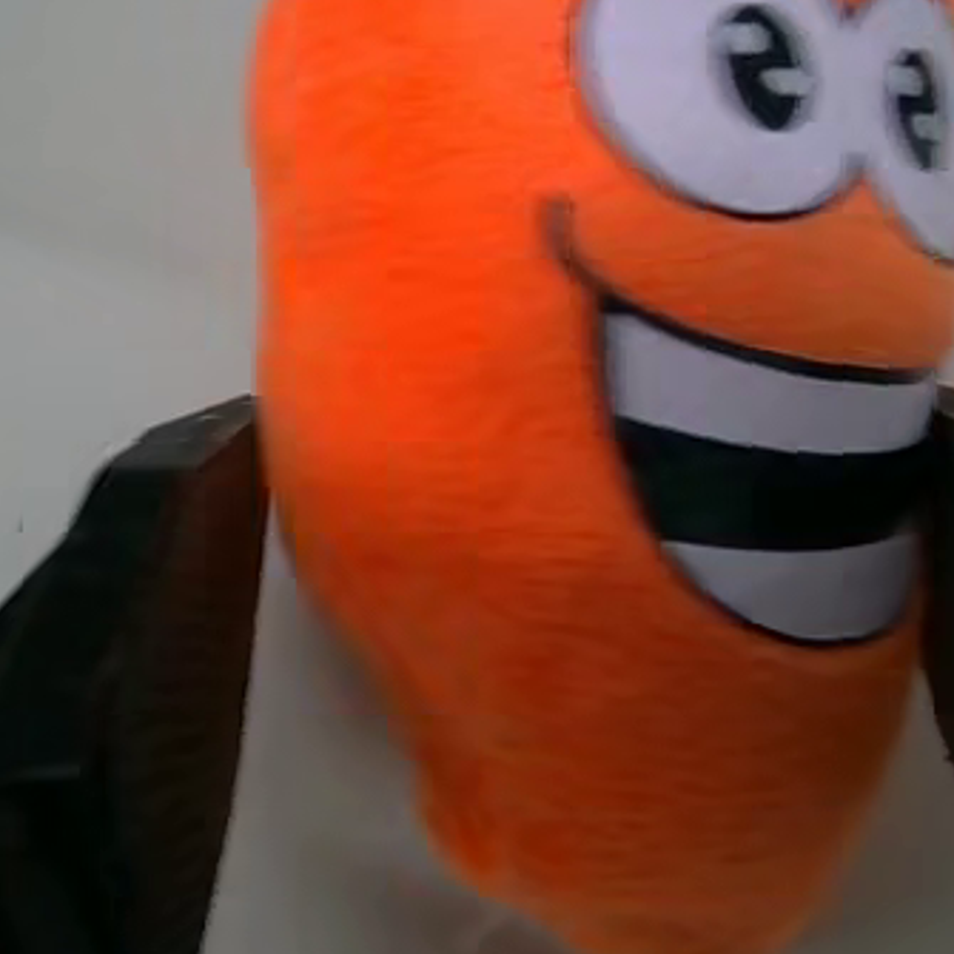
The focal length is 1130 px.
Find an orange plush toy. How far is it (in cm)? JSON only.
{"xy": [627, 121], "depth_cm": 7.7}
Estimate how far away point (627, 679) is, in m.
0.076
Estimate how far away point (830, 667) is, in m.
0.080
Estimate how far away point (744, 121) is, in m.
0.079
